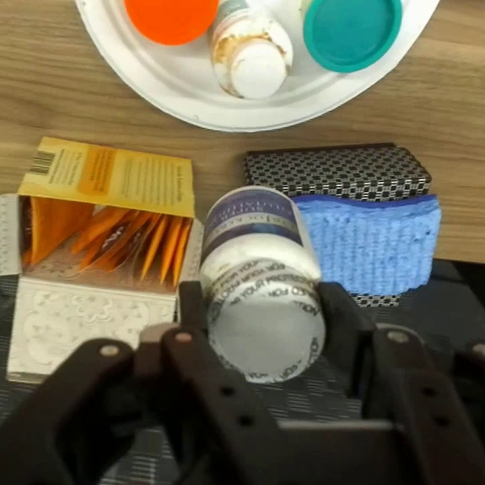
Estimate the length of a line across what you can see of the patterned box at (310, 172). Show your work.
True size ~ 11.7 cm
Edges: (244, 172), (428, 172)
Size in pixels = 428 - 244 = 184 px
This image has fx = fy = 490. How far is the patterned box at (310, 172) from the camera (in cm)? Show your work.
Distance = focal length * true size / size in pixels = 490 * 11.7 / 184 = 31.2 cm
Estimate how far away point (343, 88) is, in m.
0.322
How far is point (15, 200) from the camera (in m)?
0.302
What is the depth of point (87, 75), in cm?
33.7
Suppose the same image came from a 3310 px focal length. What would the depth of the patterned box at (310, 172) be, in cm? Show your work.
Distance = focal length * true size / size in pixels = 3310 * 11.7 / 184 = 210.5 cm
